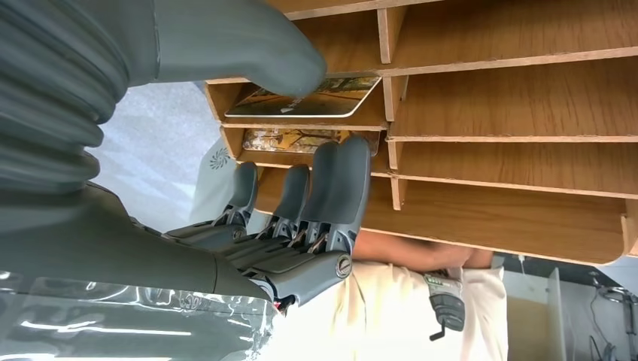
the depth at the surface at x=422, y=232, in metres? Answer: 0.17 m.
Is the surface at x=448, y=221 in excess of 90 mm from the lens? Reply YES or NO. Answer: YES.
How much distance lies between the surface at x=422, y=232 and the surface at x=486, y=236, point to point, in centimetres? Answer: 3 cm.
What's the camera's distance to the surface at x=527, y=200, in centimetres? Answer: 17 cm.
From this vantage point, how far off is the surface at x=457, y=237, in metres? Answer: 0.17 m.
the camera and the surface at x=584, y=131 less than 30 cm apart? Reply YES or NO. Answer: YES.
